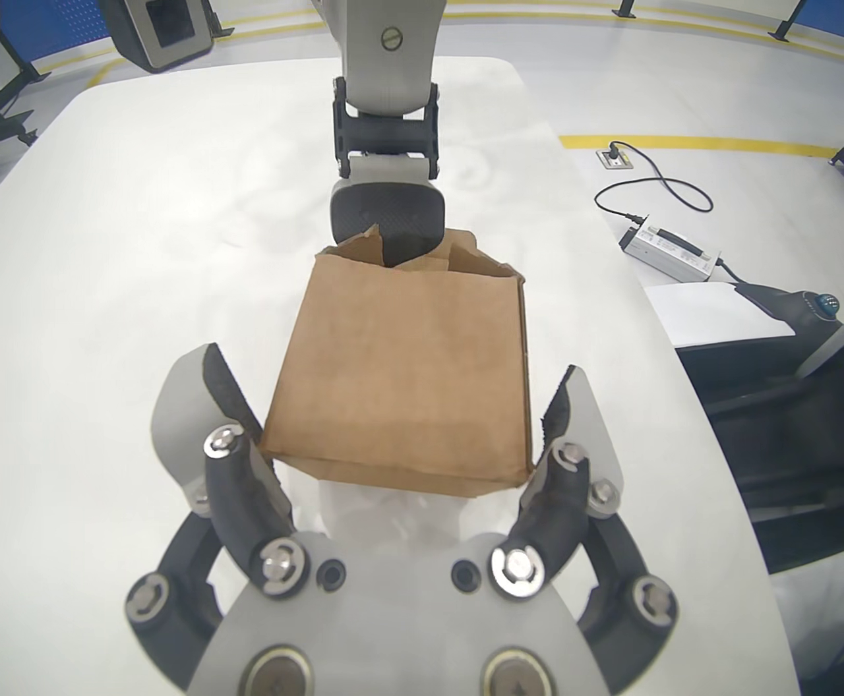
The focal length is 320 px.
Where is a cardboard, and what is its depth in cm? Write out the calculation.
Pixel: (403, 385)
Edge pixels: (289, 342), (526, 371)
Span in pixels = √((526 - 289)² + (371 - 342)²) = 239 px
True span ≈ 8.5 cm
Distance = focal length · true span / span in pixels = 320 · 8.5 / 239 = 11.4 cm
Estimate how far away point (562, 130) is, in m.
1.32
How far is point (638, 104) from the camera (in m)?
1.43
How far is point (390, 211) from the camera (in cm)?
15.7
